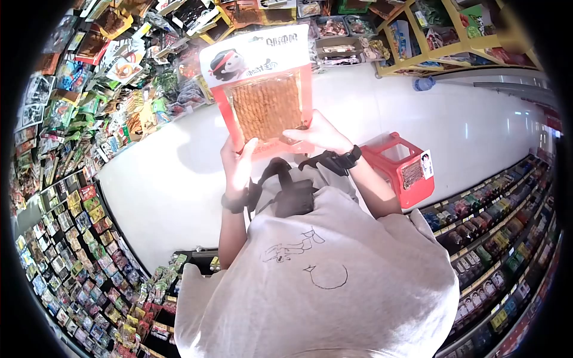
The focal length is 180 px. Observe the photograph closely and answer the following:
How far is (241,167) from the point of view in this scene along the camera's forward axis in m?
0.356

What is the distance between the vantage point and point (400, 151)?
1253mm

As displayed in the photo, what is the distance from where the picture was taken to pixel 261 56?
0.769 ft

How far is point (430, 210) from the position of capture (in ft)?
4.464

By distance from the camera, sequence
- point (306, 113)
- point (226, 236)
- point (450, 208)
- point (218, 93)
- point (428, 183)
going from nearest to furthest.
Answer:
1. point (218, 93)
2. point (306, 113)
3. point (226, 236)
4. point (428, 183)
5. point (450, 208)

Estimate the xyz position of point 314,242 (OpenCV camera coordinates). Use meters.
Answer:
(0.040, 0.097, 0.285)

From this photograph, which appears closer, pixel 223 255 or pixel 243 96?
pixel 243 96

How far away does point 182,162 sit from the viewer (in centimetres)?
147.2

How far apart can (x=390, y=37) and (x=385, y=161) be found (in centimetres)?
79.8

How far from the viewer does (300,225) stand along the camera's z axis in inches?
12.50

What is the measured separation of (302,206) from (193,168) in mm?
1400

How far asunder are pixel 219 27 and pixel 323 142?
0.857 metres

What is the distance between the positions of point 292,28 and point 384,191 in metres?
0.366

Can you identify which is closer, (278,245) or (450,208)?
(278,245)

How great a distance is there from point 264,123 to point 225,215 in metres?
0.217

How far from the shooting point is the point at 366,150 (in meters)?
1.250

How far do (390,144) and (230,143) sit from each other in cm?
122.5

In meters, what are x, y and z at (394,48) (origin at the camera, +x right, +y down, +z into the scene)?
(0.626, -0.799, 0.736)

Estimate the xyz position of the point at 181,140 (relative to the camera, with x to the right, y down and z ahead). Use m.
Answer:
(-0.953, -0.372, 1.387)

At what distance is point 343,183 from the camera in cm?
47.2

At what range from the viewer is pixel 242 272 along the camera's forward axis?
272 mm

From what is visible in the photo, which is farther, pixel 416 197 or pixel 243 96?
pixel 416 197

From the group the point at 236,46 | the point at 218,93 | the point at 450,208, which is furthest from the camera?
the point at 450,208
